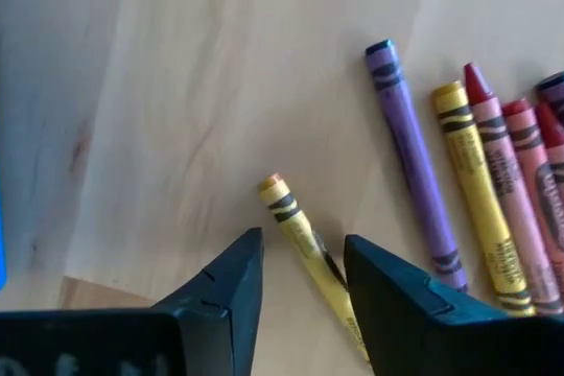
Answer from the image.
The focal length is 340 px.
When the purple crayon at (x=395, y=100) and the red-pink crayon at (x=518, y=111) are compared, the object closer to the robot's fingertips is the purple crayon.
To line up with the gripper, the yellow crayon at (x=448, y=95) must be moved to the left in this image.
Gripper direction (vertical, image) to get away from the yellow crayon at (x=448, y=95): down.
